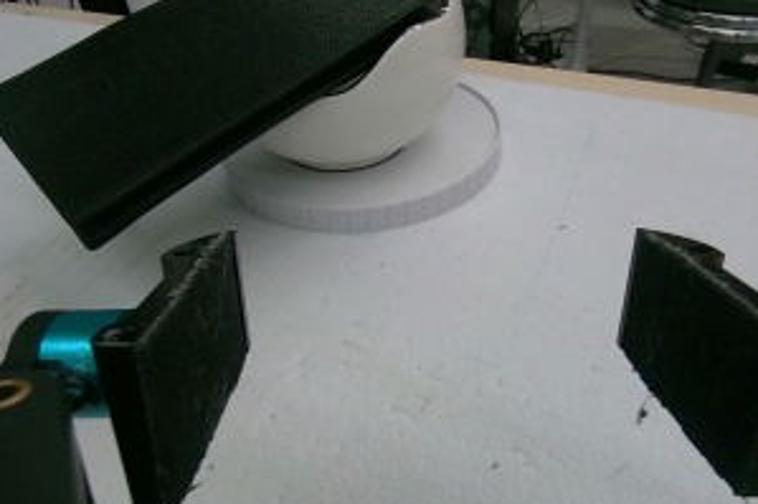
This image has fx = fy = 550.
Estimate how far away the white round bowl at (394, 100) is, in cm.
27.6
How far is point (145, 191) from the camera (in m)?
0.205
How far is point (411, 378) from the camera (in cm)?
21.7
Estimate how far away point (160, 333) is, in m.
0.080
